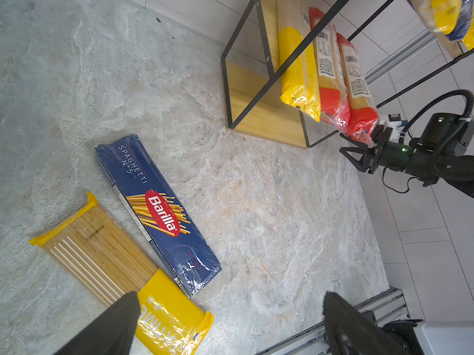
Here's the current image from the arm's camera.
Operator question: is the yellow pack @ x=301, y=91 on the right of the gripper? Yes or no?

Yes.

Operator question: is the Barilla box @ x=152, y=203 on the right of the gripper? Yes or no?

No.

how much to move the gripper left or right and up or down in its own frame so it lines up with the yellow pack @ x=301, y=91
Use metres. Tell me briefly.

The gripper should go 0.12 metres right and 0.07 metres up.

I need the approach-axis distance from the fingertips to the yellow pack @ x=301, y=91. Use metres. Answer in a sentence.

The axial distance from the jaws to the yellow pack @ x=301, y=91 is 0.31 metres.

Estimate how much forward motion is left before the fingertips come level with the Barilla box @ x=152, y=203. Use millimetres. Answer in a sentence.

Projected onto the approach axis, the distance from the fingertips to the Barilla box @ x=152, y=203 comes to 213 millimetres.

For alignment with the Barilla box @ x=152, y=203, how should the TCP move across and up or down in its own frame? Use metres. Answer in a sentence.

It's 0.13 metres left and 0.08 metres down in the gripper's frame.

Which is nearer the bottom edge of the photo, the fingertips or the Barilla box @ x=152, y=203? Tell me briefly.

The fingertips are closer to the bottom edge than the Barilla box @ x=152, y=203.

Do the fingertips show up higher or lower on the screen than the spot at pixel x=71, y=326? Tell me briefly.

The fingertips are higher in the camera image.

